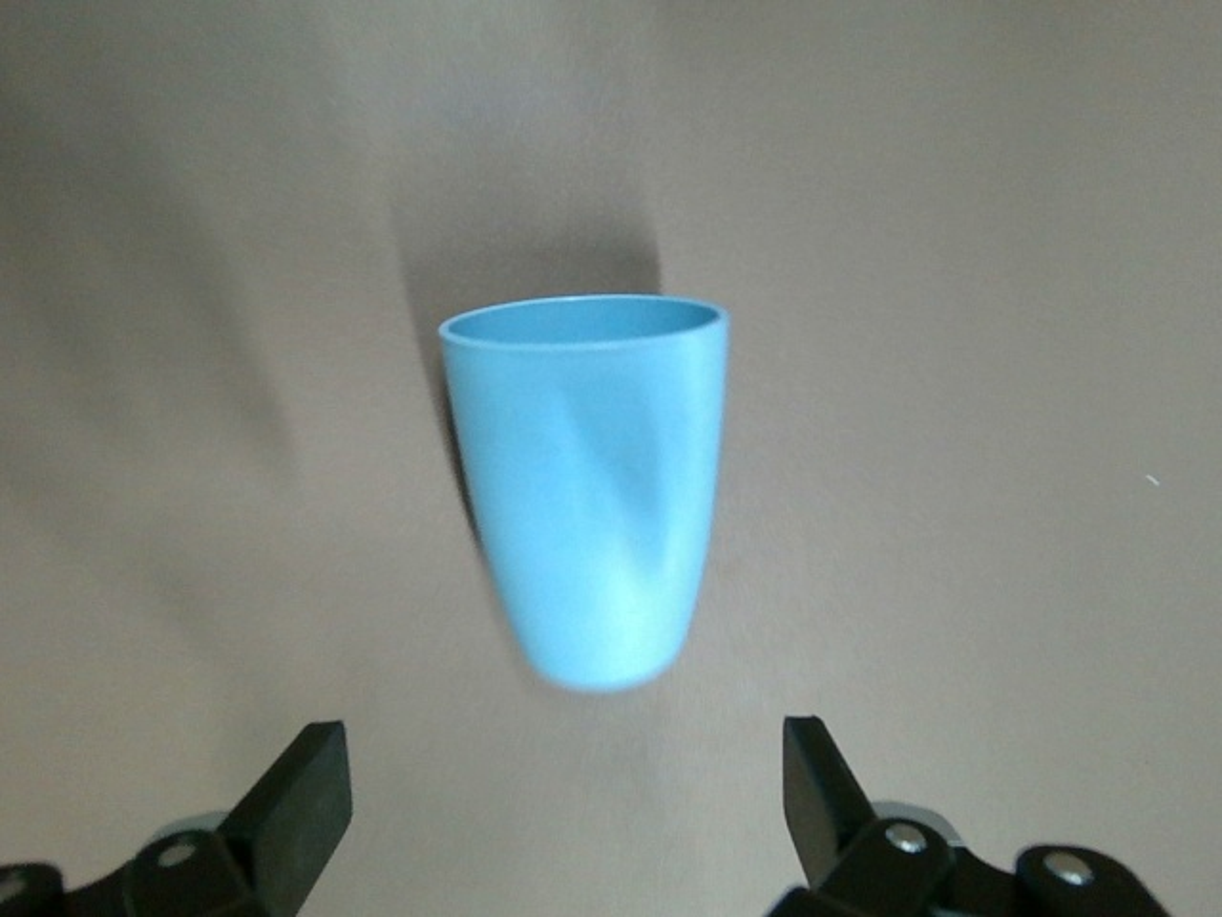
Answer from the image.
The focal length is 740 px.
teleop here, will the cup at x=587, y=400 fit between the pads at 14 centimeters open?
yep
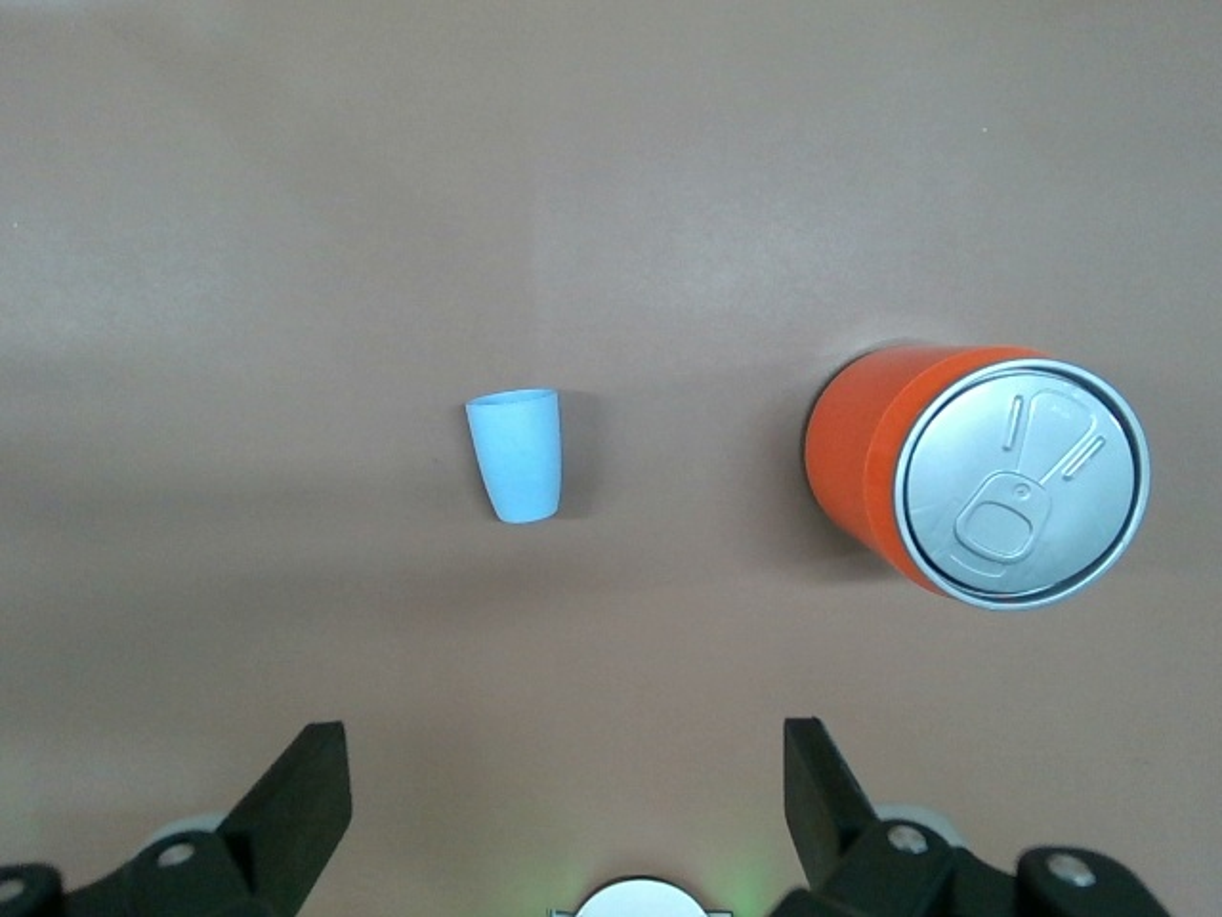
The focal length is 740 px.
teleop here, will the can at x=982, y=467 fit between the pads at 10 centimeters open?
nope
